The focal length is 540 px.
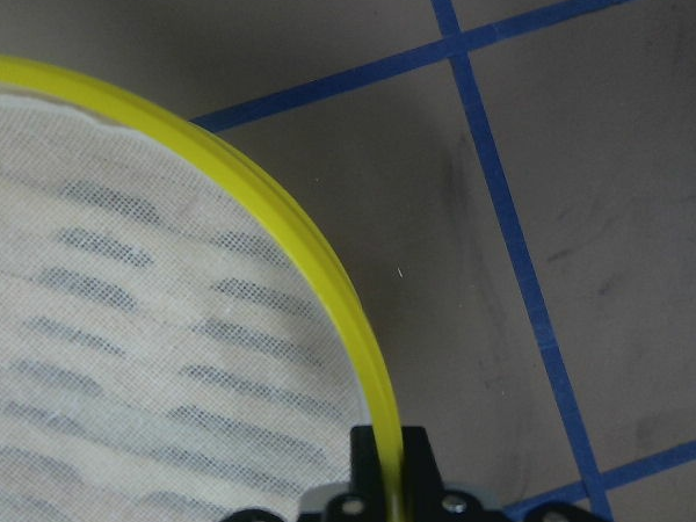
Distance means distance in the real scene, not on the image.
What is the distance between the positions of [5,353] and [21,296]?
0.78 inches

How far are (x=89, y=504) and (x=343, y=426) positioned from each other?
3.41 inches

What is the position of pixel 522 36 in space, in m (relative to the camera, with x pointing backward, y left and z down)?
(-0.272, -0.089, -0.115)

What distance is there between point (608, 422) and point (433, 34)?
8.64 inches

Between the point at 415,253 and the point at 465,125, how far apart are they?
70 mm

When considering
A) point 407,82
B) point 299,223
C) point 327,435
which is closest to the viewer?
point 299,223

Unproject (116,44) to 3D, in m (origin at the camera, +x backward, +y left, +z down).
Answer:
(-0.266, 0.115, -0.108)

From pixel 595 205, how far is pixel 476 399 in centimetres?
11.7

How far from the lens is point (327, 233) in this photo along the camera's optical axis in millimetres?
271

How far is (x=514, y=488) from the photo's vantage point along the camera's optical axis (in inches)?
10.89

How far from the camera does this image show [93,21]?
265mm

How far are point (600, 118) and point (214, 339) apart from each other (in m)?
0.225

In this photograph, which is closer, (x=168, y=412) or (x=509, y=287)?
(x=168, y=412)

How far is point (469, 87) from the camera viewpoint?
272 millimetres

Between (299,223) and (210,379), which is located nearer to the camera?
(299,223)

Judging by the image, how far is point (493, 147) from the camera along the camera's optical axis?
273 millimetres

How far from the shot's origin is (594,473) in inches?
10.93

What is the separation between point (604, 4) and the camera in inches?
10.73

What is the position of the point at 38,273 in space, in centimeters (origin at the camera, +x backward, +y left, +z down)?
(-16.3, 9.4, 0.4)

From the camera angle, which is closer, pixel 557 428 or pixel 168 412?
pixel 168 412

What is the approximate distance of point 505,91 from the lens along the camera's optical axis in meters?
0.272

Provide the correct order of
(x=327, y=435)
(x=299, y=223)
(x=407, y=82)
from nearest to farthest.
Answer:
(x=299, y=223) → (x=327, y=435) → (x=407, y=82)

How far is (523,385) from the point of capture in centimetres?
27.6
